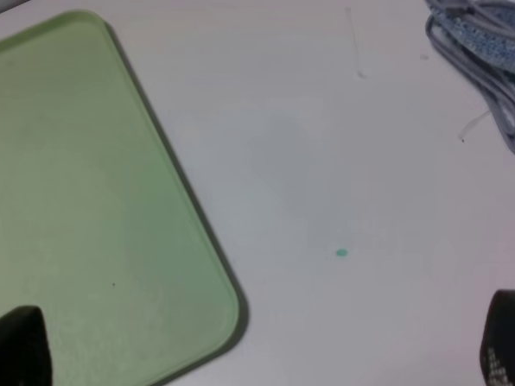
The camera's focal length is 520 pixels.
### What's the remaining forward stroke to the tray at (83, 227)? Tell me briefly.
Around 30.8 centimeters forward.

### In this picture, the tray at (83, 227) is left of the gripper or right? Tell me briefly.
Should be left.

